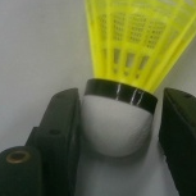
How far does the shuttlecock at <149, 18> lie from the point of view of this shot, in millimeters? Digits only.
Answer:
80
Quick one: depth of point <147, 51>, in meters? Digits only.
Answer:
0.082
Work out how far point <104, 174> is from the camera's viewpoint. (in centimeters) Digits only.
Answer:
10.6
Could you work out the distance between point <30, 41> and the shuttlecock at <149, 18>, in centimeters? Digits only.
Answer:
6.8
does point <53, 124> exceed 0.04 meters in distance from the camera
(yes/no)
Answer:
yes
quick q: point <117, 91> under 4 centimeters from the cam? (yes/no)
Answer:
no
